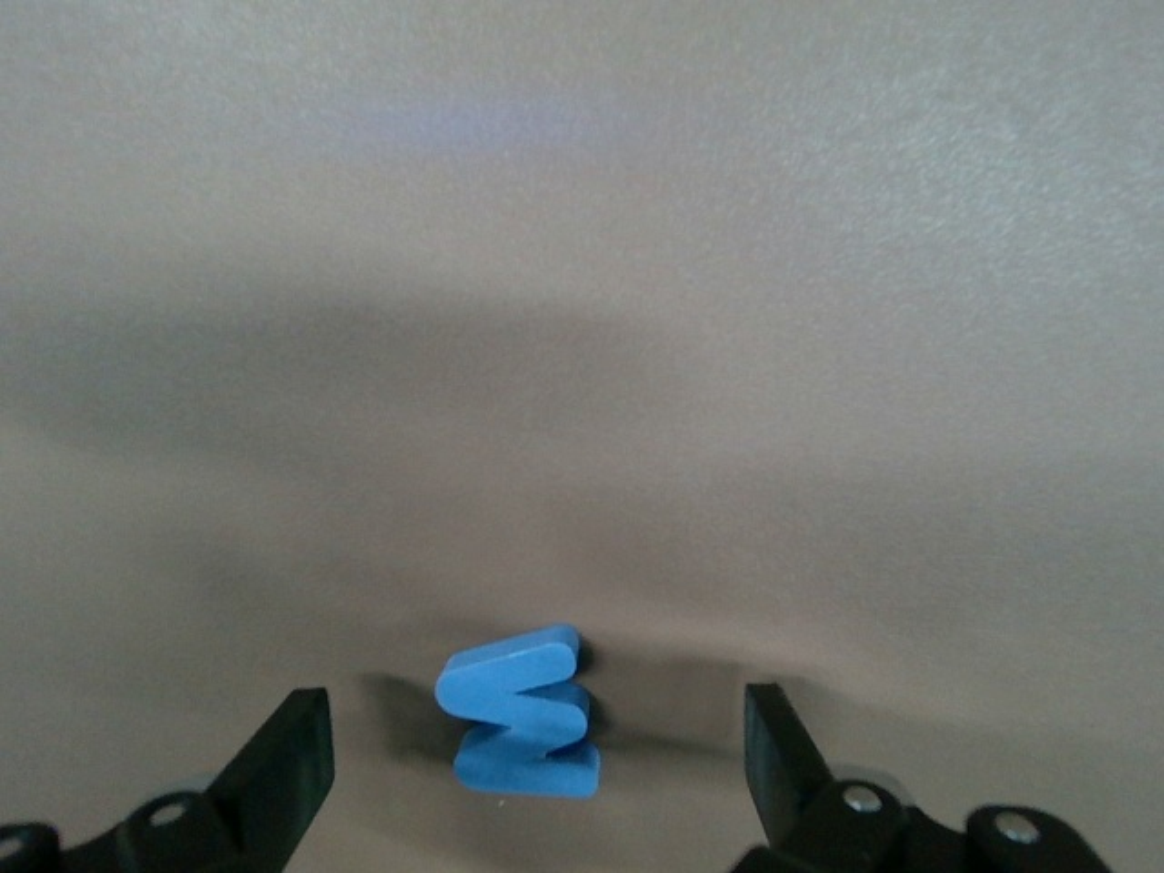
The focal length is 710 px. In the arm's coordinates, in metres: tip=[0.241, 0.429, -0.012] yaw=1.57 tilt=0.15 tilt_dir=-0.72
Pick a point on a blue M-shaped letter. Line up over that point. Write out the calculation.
Blue M-shaped letter: pixel (524, 715)
Where the gripper would land: (539, 695)
Gap right in the picture ≈ -0.001 m
Gap up in the picture ≈ 0.004 m
Picture right, in the arm's axes = (cos(yaw), sin(yaw)) = (cos(1.57), sin(1.57)) = (0.001, 1.000)
Picture up, in the arm's axes = (-sin(yaw), cos(yaw)) = (-1.000, 0.001)
Move = gap right · picture right + gap up · picture up = -0.001 · (0.001, 1.000) + 0.004 · (-1.000, 0.001) = (-0.004, -0.001) m
New position = tip + move = (0.241, 0.429) + (-0.004, -0.001) = (0.237, 0.428) m
Distance to move = √((-0.004)² + (-0.001)²) = 0.004 m
Lined up before the move (within 0.02 m)? 0.004 < 0.02, so yes
